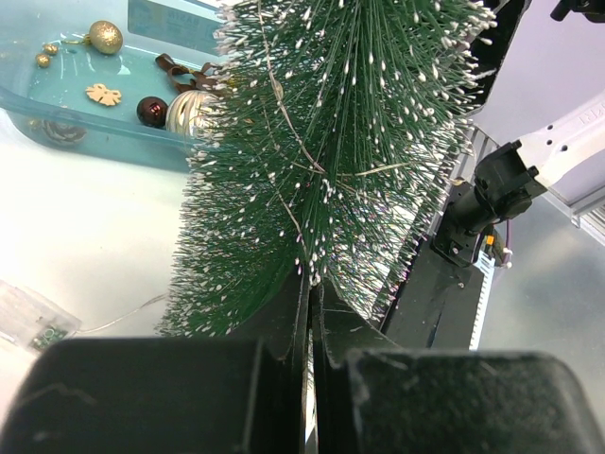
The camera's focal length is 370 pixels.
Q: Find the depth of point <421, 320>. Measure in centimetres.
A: 47.9 cm
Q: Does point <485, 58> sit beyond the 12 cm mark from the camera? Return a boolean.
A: true
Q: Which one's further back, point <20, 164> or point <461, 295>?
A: point <461, 295>
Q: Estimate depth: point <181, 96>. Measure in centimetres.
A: 42.0 cm
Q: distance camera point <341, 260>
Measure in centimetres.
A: 14.2 cm
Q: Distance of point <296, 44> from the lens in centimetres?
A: 11.6 cm
